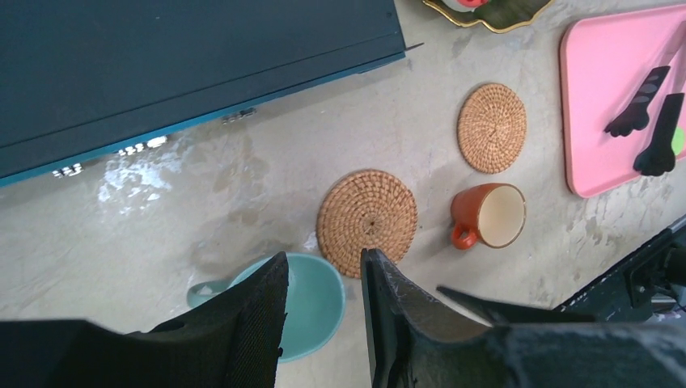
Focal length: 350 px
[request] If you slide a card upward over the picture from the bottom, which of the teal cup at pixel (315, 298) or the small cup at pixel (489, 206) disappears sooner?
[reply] The teal cup.
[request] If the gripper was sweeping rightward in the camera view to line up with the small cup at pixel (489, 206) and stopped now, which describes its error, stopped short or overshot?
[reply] Stopped short.
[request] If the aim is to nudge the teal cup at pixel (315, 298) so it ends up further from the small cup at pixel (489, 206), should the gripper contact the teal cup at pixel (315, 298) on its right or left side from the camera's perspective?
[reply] Right.
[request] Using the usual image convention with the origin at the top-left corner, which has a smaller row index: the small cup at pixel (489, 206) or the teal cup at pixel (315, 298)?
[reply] The small cup.
